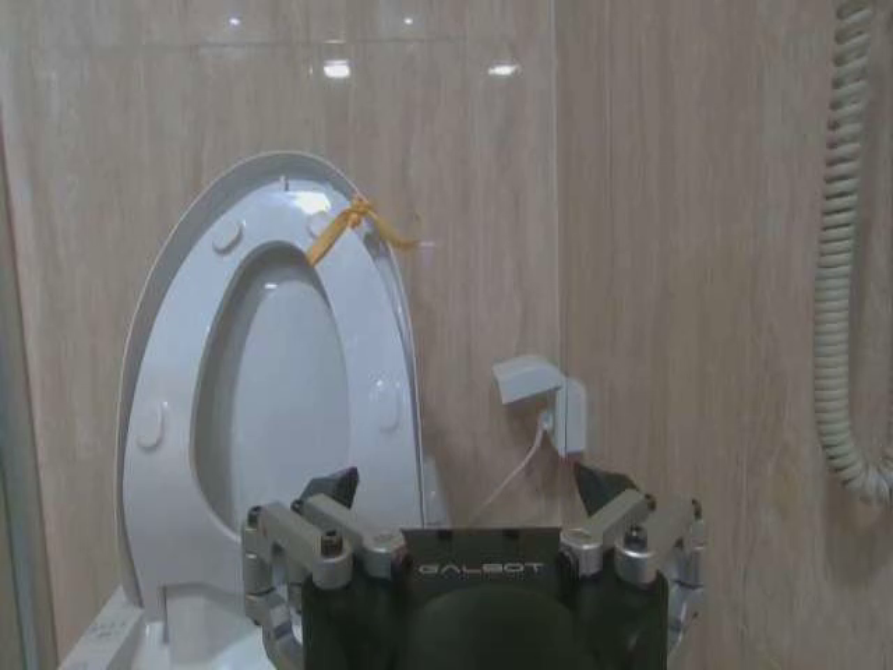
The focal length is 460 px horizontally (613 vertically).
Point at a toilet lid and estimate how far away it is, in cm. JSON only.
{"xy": [268, 377], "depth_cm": 62.5}
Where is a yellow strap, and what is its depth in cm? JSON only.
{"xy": [360, 210], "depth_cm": 60.4}
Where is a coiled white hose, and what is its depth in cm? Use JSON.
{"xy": [869, 480], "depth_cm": 27.4}
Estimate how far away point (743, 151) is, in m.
0.407
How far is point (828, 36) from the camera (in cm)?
32.7
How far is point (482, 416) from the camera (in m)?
0.950
